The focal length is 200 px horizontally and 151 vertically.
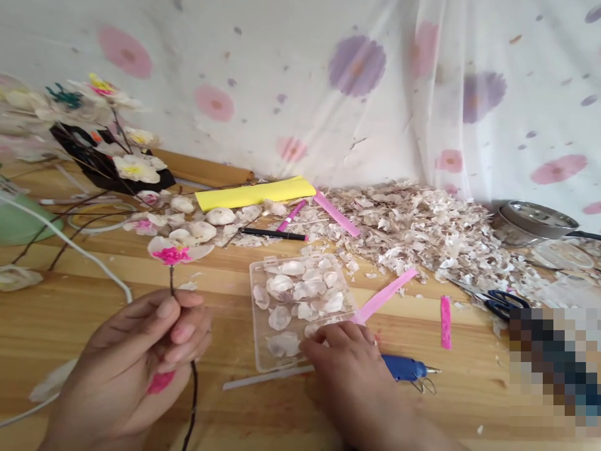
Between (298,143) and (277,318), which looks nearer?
(277,318)

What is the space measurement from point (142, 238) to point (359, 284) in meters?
0.383

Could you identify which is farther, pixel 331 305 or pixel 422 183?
pixel 422 183

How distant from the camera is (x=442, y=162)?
397mm

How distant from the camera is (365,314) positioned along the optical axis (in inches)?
11.79

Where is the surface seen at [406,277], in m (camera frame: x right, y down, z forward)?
(0.207, 0.135, 0.354)

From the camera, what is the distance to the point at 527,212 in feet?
1.480

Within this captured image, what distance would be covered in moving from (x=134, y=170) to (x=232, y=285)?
278 millimetres

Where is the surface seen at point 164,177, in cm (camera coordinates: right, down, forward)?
(-28.7, -13.6, 47.7)

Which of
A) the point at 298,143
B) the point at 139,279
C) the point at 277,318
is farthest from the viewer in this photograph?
the point at 298,143

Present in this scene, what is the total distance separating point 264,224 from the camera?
1.444ft

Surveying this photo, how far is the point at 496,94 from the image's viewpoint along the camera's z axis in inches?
11.42

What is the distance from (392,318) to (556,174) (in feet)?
1.939

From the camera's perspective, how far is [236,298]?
1.032ft

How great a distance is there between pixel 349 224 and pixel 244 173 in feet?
1.047

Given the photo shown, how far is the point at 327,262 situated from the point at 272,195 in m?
0.247

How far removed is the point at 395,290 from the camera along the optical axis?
13.23 inches

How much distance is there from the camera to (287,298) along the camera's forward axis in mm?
307

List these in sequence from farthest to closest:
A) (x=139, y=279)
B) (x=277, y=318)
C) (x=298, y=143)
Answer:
(x=298, y=143), (x=139, y=279), (x=277, y=318)

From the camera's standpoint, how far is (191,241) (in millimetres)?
359

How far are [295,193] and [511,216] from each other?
1.801 feet

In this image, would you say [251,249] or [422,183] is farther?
[422,183]

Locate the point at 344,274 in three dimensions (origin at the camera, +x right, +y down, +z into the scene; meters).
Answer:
(0.084, 0.120, 0.356)
